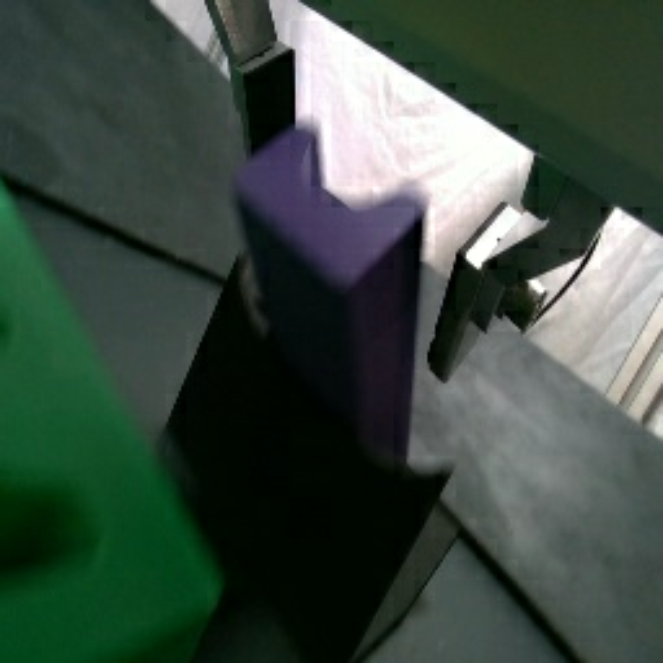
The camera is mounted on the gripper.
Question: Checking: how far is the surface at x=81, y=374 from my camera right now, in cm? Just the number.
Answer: 9.5

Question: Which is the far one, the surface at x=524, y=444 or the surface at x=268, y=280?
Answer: surface at x=524, y=444

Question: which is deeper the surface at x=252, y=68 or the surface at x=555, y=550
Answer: surface at x=555, y=550

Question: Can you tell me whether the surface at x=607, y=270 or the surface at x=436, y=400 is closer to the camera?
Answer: surface at x=436, y=400

